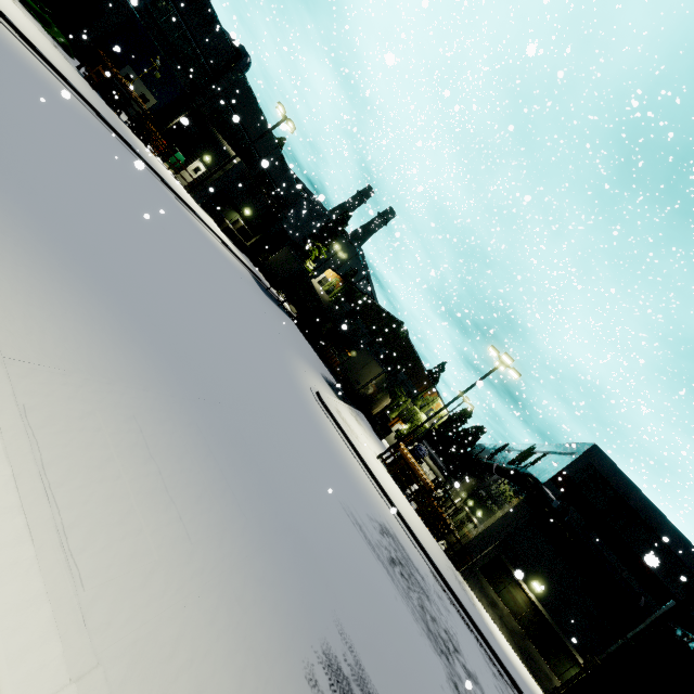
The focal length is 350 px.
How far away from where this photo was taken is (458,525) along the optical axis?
85.4ft

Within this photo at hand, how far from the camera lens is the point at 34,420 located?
11.2 ft

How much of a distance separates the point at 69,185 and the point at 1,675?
9598mm

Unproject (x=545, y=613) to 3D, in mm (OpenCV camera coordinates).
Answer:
(10913, 14601, 19031)

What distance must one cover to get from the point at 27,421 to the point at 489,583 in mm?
23882

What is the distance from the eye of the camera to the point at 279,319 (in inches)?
1079

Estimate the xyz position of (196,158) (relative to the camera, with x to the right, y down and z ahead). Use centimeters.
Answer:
(-1254, -1571, 2897)

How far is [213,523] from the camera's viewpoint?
15.4ft

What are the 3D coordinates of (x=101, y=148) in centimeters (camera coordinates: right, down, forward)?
(-952, -771, 1345)

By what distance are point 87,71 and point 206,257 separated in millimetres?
15541

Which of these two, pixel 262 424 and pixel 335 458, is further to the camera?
pixel 335 458

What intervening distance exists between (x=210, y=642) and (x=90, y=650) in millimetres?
1322

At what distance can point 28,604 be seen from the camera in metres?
2.20

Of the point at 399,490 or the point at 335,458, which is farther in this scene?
the point at 399,490

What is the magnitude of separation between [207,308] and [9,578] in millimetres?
10045

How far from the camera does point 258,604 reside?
4.42m

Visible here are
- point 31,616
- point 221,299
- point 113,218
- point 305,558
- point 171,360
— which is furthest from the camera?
point 221,299

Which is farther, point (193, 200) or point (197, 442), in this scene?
point (193, 200)

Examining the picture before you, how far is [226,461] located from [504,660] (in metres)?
16.3

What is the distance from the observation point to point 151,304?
25.4ft

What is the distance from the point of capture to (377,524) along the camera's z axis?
40.2ft

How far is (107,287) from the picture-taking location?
21.4ft

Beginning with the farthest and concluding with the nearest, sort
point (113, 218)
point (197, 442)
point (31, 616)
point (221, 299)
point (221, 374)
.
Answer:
point (221, 299)
point (113, 218)
point (221, 374)
point (197, 442)
point (31, 616)
